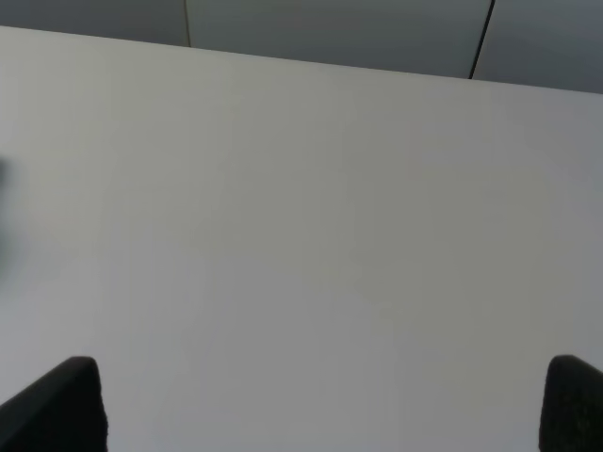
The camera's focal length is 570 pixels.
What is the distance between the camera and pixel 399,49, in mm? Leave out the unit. 707
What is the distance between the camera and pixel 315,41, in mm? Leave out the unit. 715
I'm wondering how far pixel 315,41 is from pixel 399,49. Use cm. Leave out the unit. 10.3
